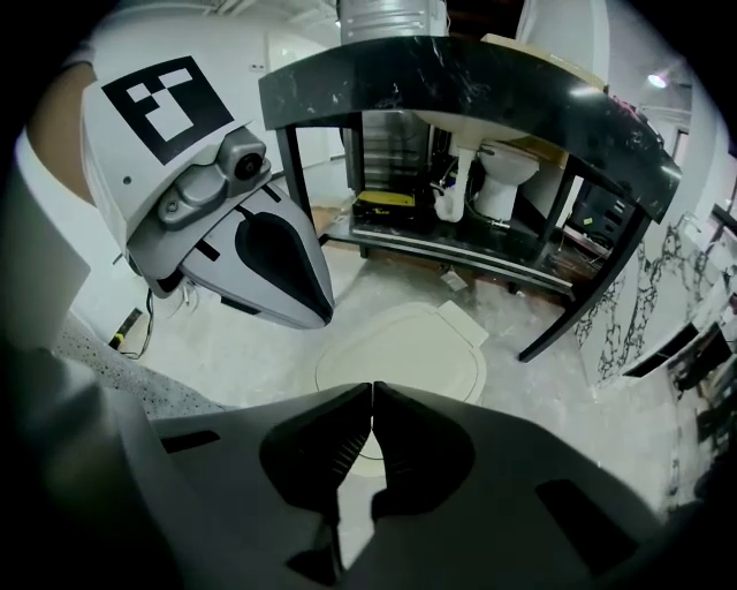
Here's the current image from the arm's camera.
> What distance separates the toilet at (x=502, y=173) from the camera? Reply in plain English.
Depth: 672 mm.
